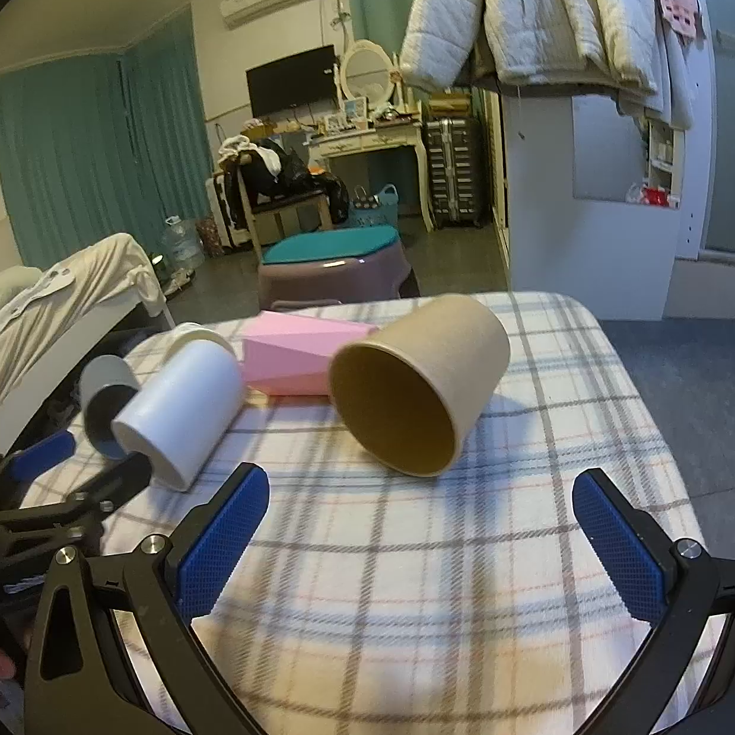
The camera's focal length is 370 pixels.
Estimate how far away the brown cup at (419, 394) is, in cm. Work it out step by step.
Physical span ≈ 11.2 cm
Edges: (350, 431), (509, 348)
Span in the image = √((509 - 350)² + (431 - 348)²) = 179 px
Distance = focal length × physical span / span in the image = 370 × 11.2 / 179 = 23.2 cm
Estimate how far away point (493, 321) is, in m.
0.223
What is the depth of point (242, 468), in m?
0.097
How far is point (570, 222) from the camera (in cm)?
101.8
